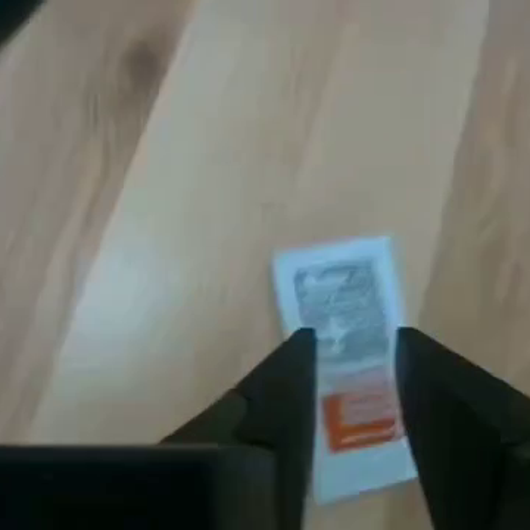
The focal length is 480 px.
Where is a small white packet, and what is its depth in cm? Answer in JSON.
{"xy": [333, 278], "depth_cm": 13.3}
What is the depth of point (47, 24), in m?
0.136
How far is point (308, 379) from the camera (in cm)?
8.1
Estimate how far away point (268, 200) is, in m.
0.135
